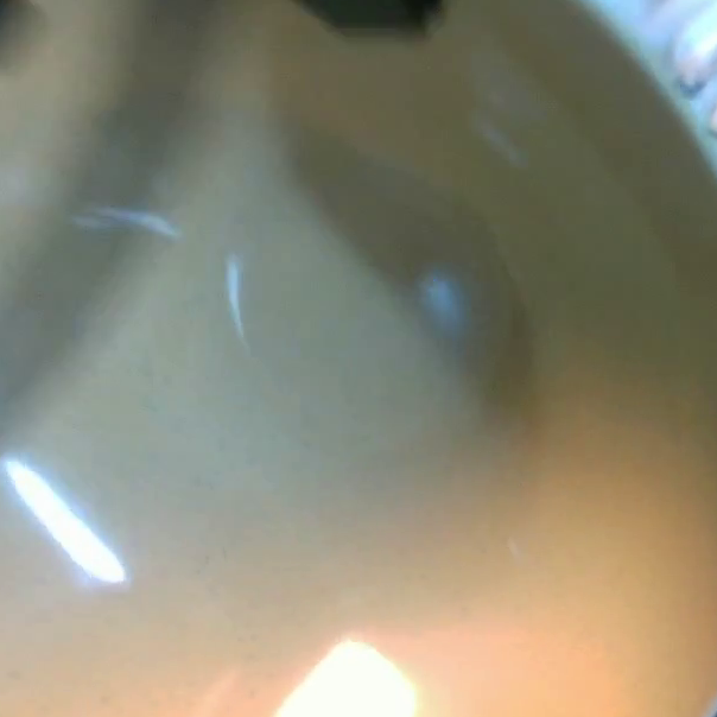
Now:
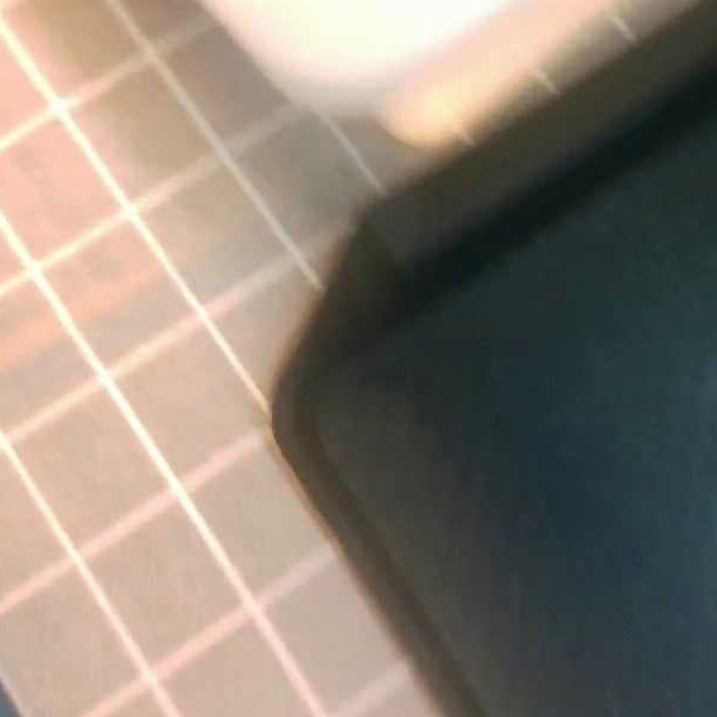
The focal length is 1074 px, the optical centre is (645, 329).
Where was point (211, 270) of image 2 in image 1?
out of view
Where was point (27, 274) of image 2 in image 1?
out of view
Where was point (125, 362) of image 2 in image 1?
out of view
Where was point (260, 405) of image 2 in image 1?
out of view
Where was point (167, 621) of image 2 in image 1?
out of view
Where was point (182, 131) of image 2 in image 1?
out of view
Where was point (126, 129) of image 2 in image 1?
out of view
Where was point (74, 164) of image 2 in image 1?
out of view
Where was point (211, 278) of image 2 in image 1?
out of view
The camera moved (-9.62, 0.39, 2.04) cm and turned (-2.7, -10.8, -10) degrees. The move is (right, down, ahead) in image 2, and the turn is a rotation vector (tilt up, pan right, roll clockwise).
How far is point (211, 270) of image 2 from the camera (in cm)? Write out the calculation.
In image 1: out of view, so can't triangulate
Estimated depth ≈ 40.0 cm
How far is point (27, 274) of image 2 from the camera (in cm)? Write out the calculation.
In image 1: out of view, so can't triangulate
Estimated depth ≈ 39.2 cm
